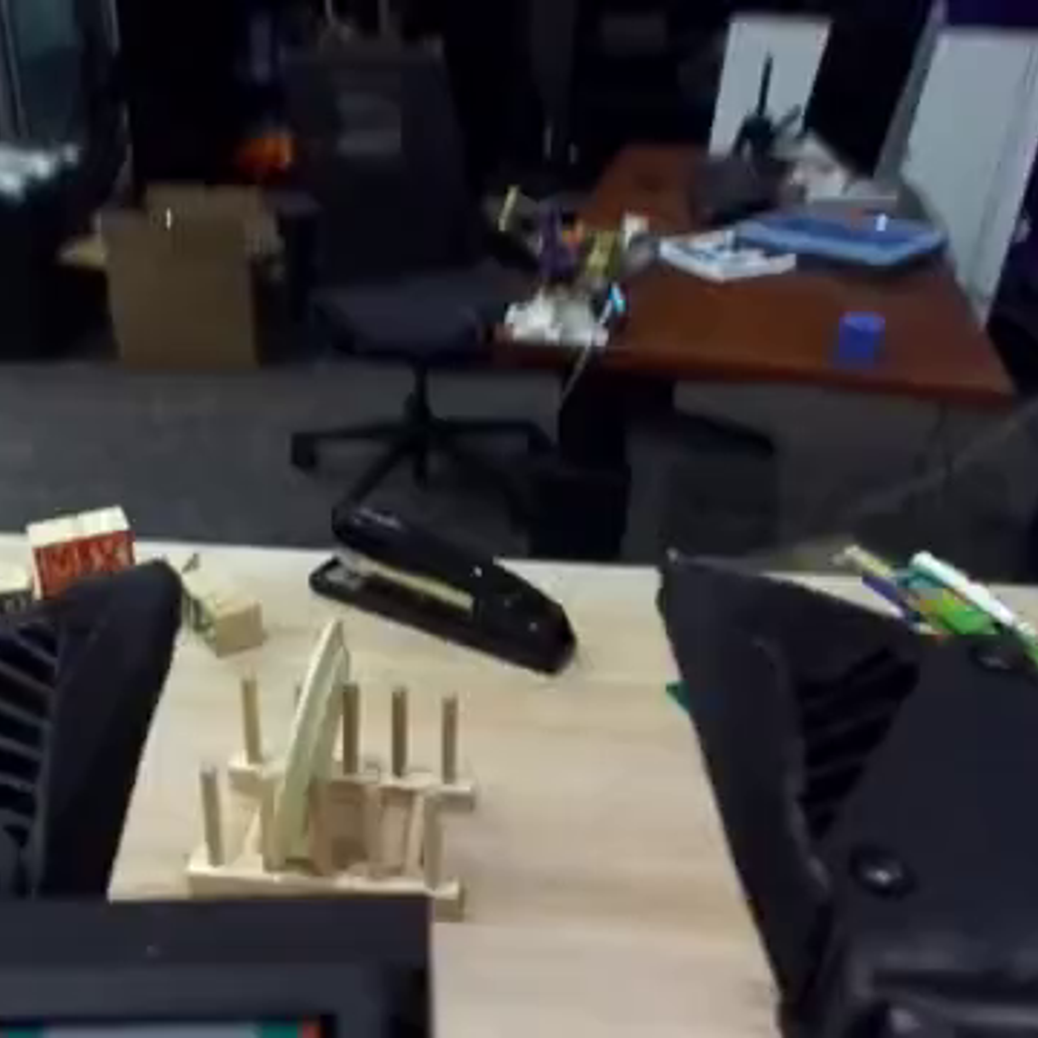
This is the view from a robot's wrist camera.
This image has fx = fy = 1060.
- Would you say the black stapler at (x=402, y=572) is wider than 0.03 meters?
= yes
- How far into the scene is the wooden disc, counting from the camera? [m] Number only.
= 0.445
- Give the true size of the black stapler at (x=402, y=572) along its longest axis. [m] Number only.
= 0.160
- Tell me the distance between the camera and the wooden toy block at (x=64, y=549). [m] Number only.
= 0.659
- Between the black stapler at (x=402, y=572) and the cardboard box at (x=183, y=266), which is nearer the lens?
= black stapler
